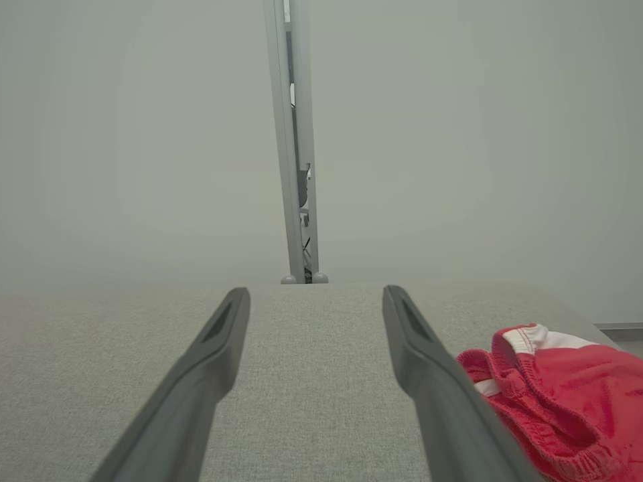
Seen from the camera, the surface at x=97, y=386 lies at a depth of 29.2 cm.
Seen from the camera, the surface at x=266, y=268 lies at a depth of 79.0 cm.
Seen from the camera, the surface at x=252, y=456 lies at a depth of 22.6 cm.
